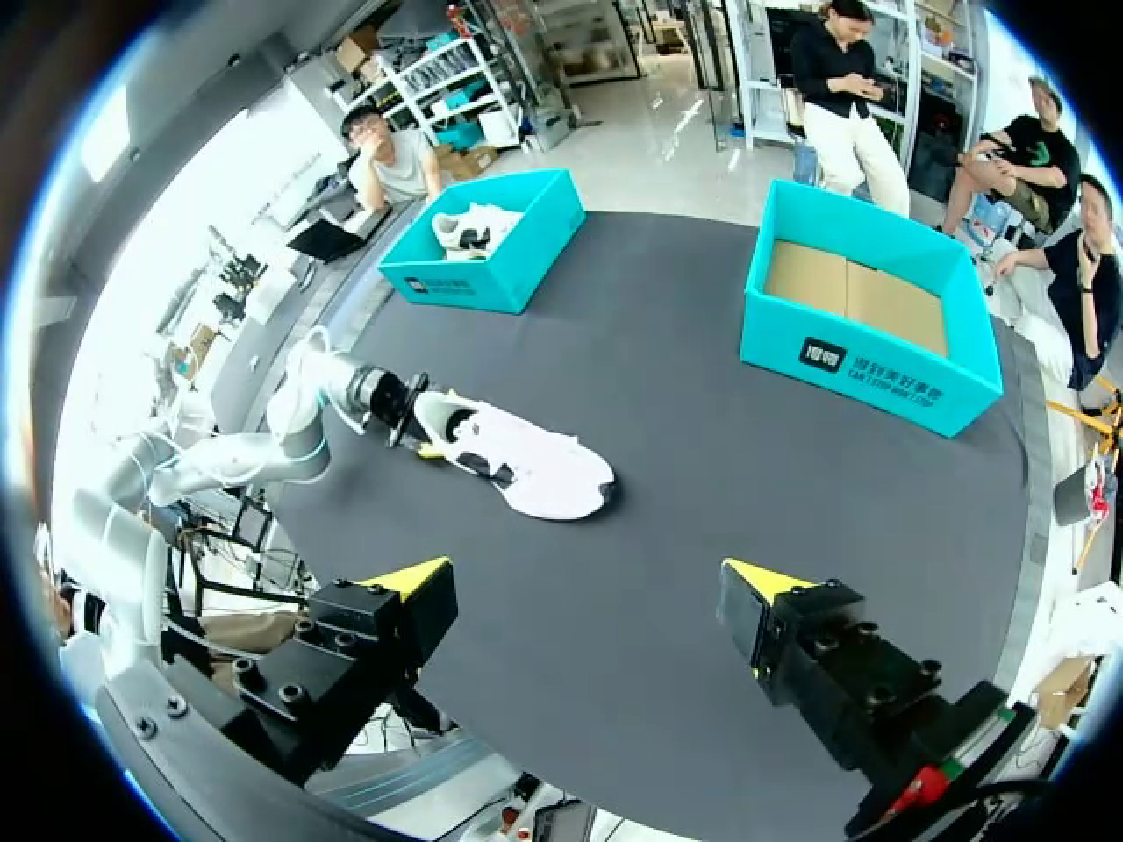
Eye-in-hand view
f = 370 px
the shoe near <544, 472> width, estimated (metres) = 0.10
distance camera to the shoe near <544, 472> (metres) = 0.44
